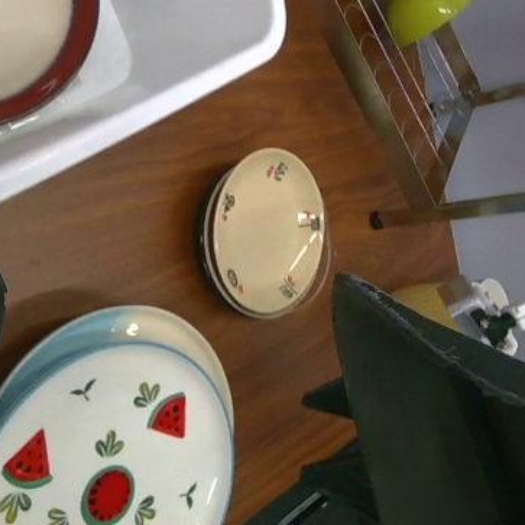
Distance from the end of the fingers to the pale plate at <135, 453>, please.

302 mm.

